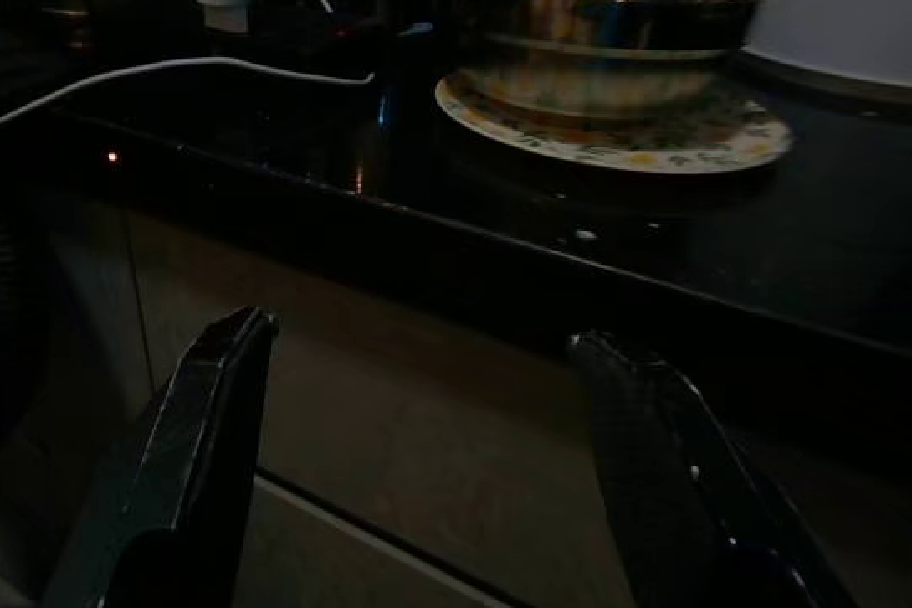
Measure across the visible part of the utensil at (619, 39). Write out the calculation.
Physical size ~ 14.1 cm
Edges: (454, 35), (742, 43)
Size in the image = sqrt((742 - 454)**2 + (43 - 35)**2) = 288 px
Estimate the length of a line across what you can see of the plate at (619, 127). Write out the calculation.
Physical size ~ 17.1 cm
Edges: (454, 119), (791, 137)
Size in the image = sqrt((791 - 454)**2 + (137 - 119)**2) = 337 px
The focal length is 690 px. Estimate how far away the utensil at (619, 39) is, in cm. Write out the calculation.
Depth = focal length * physical size / size in the image = 690 * 14.1 / 288 = 33.8 cm
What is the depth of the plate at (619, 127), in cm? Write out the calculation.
Depth = focal length * physical size / size in the image = 690 * 17.1 / 337 = 35.0 cm
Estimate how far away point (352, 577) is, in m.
0.448
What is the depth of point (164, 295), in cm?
42.9
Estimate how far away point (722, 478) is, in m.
0.073
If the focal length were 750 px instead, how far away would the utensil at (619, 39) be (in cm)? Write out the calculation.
Depth = focal length * physical size / size in the image = 750 * 14.1 / 288 = 36.7 cm
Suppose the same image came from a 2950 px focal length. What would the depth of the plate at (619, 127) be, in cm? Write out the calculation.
Depth = focal length * physical size / size in the image = 2950 * 17.1 / 337 = 149.7 cm
